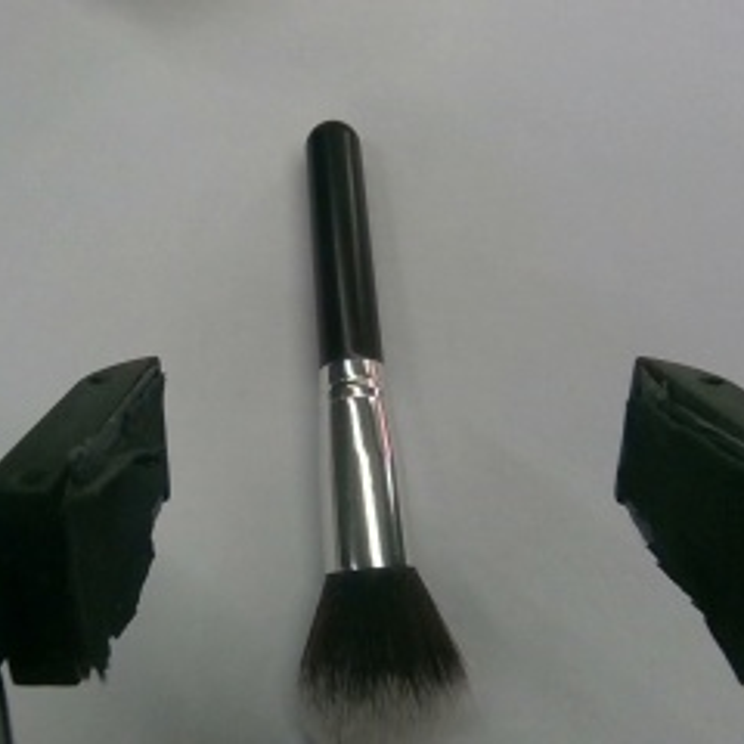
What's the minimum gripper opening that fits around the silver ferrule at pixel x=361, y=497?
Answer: 0.016 metres
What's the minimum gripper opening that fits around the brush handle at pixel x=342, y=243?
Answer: 0.015 metres
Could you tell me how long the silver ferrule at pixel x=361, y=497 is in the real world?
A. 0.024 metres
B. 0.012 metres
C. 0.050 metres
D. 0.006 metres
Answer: C.
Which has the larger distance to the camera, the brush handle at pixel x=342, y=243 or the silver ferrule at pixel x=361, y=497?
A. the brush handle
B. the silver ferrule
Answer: A.
